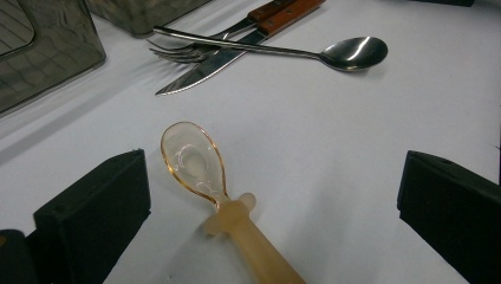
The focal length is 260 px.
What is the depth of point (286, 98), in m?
0.18
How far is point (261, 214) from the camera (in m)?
0.13
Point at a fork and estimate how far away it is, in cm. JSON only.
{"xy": [260, 14], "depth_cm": 22.7}
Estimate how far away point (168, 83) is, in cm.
17.8
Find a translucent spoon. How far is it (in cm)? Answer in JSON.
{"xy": [190, 152], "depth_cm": 14.6}
